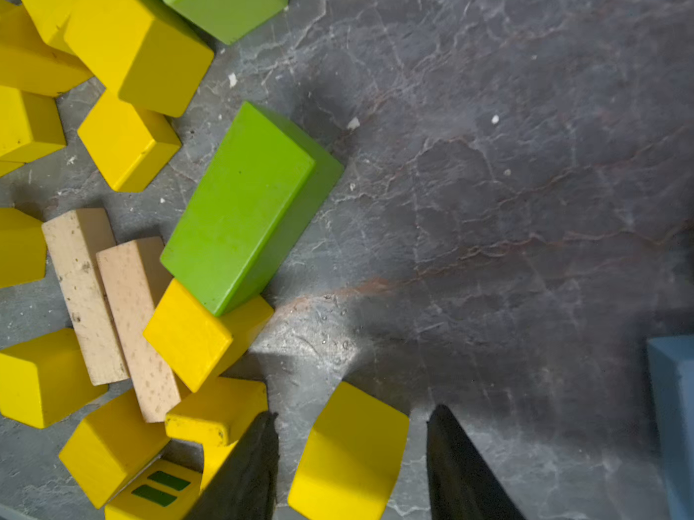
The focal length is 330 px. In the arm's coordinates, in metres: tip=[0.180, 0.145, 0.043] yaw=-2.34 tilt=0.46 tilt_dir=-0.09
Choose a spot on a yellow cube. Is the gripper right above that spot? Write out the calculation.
Yellow cube: at (351, 460)
Going straight down, the gripper lands at: (378, 376)
Offset right in the picture ≈ -0.002 m
Offset up in the picture ≈ -0.012 m
Picture right, in the arm's axes = (cos(yaw), sin(yaw)) = (cos(-2.34), sin(-2.34)) = (-0.696, -0.718)
Picture up, in the arm's axes = (-sin(yaw), cos(yaw)) = (0.718, -0.696)
Move = offset right * picture right + offset up * picture up = -0.002 * (-0.696, -0.718) + (-0.012) * (0.718, -0.696) = (-0.007, 0.010) m
Goal = tip + move = (0.180, 0.145) + (-0.007, 0.010) = (0.173, 0.155) m
Distance to move = sqrt((-0.007)^2 + 0.010^2) = 0.012 m
Lined up (within 0.02 m)? 0.012 < 0.02, so yes
